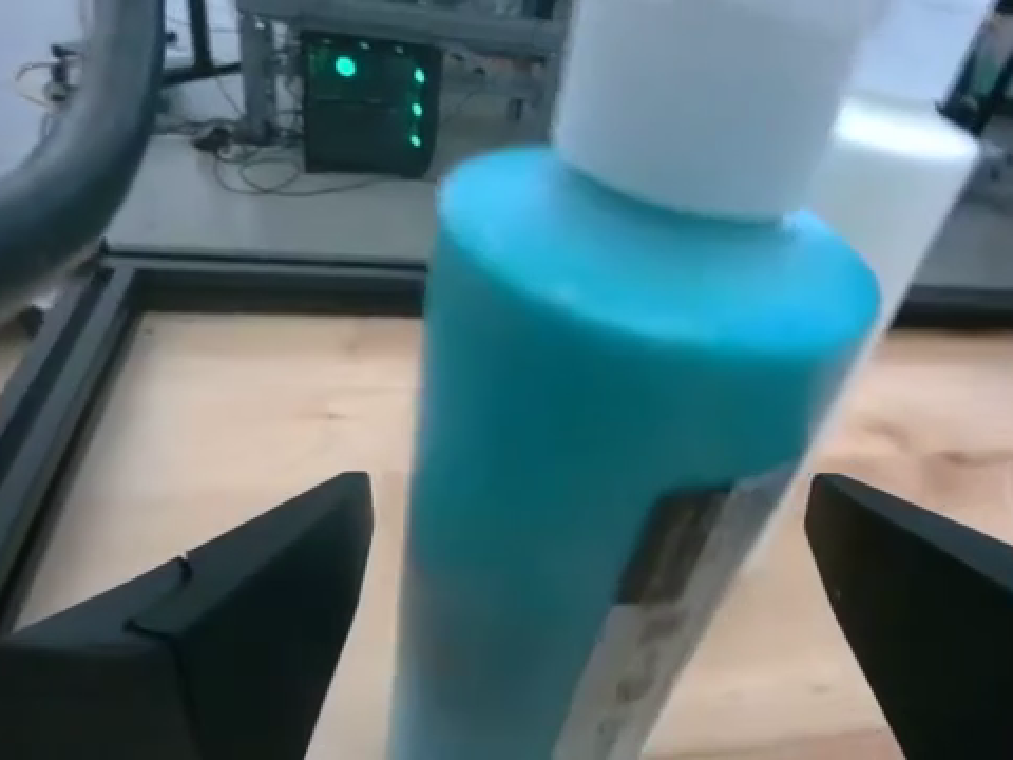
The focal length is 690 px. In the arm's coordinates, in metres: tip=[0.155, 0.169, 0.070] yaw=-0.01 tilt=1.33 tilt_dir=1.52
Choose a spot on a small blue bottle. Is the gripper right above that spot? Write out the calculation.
Small blue bottle: at (653, 307)
Where the gripper would land: below the picture
Gap right in the picture ≈ -0.010 m
Gap up in the picture ≈ -0.029 m (measured in the arm's xy plane; from this camera angle, the point appears above the landing spot)
Picture right, in the arm's axes = (cos(yaw), sin(yaw)) = (cos(-0.01), sin(-0.01)) = (1.000, -0.010)
Picture up, in the arm's axes = (-sin(yaw), cos(yaw)) = (0.010, 1.000)
Move = gap right · picture right + gap up · picture up = -0.010 · (1.000, -0.010) + (-0.029) · (0.010, 1.000) = (-0.010, -0.029) m
Target = tip + move = (0.155, 0.169) + (-0.010, -0.029) = (0.145, 0.140) m
Length of the move = √((-0.010)² + (-0.029)²) = 0.031 m
Lined up (within 0.02 m)? 0.031 ≥ 0.02, so no
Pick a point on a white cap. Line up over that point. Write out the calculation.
White cap: at (703, 81)
Where the gripper would land: below the picture
Gap right in the picture ≈ -0.010 m
Gap up in the picture ≈ -0.022 m (measured in the arm's xy plane; from this camera angle, the point appears above the landing spot)
Picture right, in the arm's axes = (cos(yaw), sin(yaw)) = (cos(-0.01), sin(-0.01)) = (1.000, -0.010)
Picture up, in the arm's axes = (-sin(yaw), cos(yaw)) = (0.010, 1.000)
Move = gap right · picture right + gap up · picture up = -0.010 · (1.000, -0.010) + (-0.022) · (0.010, 1.000) = (-0.010, -0.022) m
Target = tip + move = (0.155, 0.169) + (-0.010, -0.022) = (0.145, 0.147) m
Length of the move = √((-0.010)² + (-0.022)²) = 0.024 m
Lined up already (within 0.02 m)? 0.024 ≥ 0.02, so no
